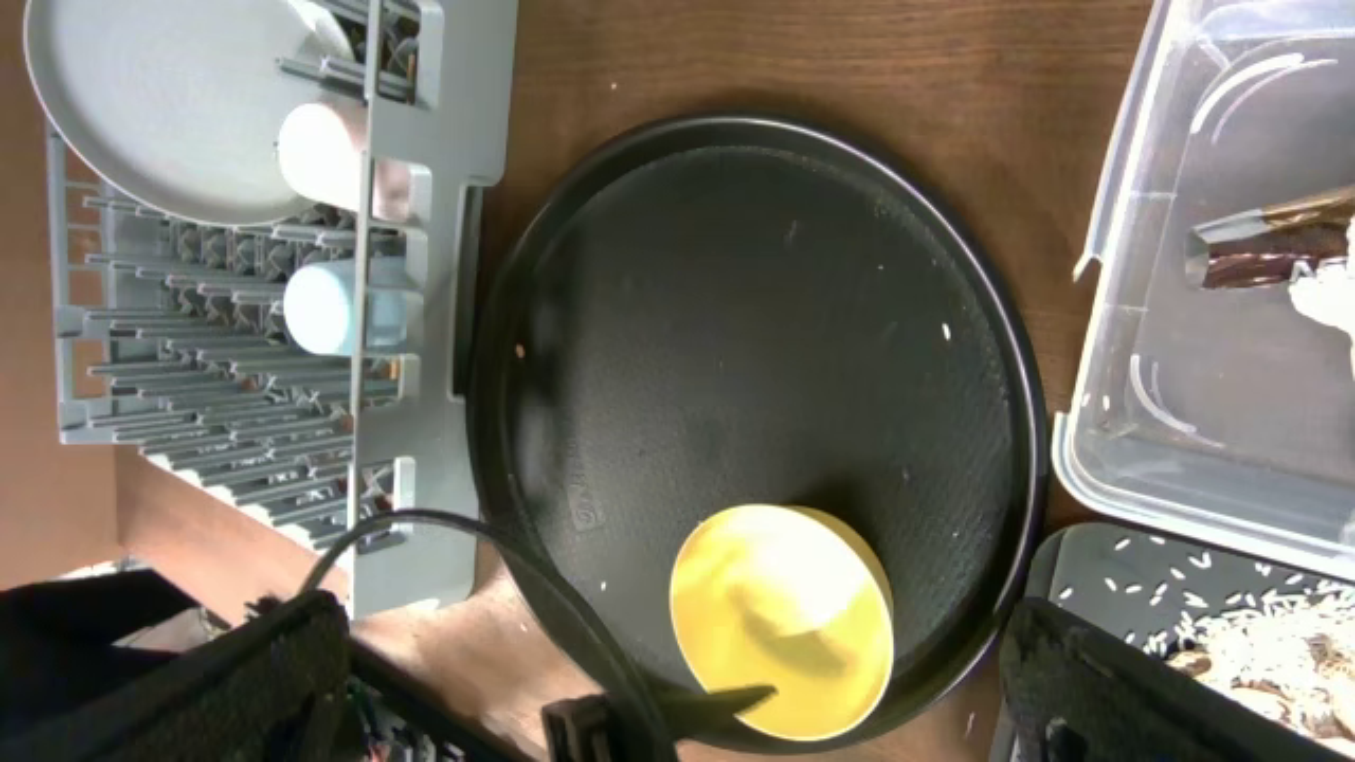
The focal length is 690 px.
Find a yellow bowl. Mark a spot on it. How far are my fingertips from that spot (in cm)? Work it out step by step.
Where the fingertips would meet: pixel (670, 630), depth: about 9.5 cm
Yellow bowl: pixel (778, 591), depth: about 38.3 cm
Forward = object depth - fingertip depth = 38.3 - 9.5 = 28.8 cm
Right of the fingertips: about 6.0 cm
Down from the fingertips: about 8.4 cm
Distance = sqrt(forward^2 + right^2 + down^2) = sqrt(28.8^2 + 6.0^2 + 8.4^2) = 30.6 cm
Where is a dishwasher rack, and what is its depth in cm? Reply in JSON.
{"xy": [280, 424], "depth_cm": 61.5}
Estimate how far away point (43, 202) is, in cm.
69.6
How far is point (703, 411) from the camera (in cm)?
40.8
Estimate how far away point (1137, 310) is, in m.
0.29
